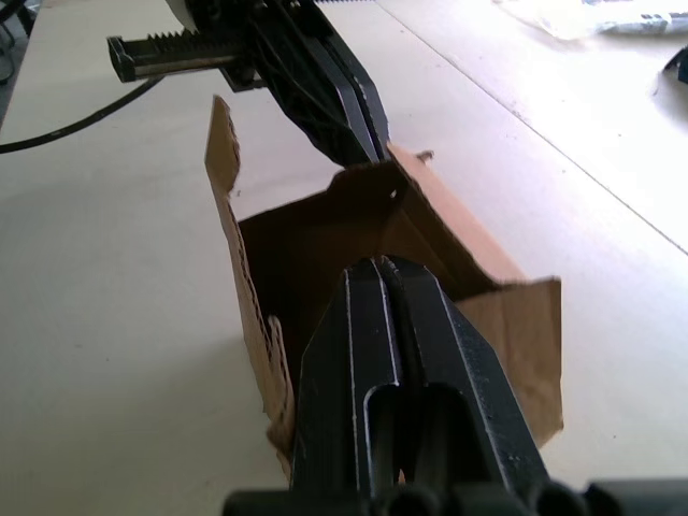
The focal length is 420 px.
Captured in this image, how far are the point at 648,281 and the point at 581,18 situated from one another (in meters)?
0.356

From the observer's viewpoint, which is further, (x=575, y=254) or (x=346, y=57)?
(x=575, y=254)

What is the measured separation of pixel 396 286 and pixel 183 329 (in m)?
0.145

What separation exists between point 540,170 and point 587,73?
170 millimetres

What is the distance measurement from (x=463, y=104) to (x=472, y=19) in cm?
20.1

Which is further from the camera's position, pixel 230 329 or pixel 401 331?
pixel 230 329

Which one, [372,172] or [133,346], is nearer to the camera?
[372,172]

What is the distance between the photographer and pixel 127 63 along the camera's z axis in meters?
0.139

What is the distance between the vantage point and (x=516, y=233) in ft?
0.780

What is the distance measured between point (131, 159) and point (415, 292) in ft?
0.886

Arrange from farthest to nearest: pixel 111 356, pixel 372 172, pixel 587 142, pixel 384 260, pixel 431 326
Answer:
pixel 587 142 → pixel 111 356 → pixel 372 172 → pixel 384 260 → pixel 431 326

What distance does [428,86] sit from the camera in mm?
366

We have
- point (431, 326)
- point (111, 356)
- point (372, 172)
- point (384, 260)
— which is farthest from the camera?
point (111, 356)

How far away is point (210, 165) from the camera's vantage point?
118 millimetres

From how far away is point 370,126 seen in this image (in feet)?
0.470

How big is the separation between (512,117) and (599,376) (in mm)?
224

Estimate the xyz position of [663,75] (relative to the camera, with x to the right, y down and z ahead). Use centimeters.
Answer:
(28.2, -16.6, 37.1)

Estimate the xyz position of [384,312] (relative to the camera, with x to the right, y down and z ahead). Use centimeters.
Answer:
(0.6, 0.9, 7.1)

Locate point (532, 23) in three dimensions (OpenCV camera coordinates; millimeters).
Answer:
(206, -265, 462)

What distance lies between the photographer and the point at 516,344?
95mm

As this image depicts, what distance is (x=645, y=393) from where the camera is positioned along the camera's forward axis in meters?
0.169

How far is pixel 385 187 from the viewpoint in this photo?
13.8 centimetres

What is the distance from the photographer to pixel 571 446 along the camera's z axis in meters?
0.155
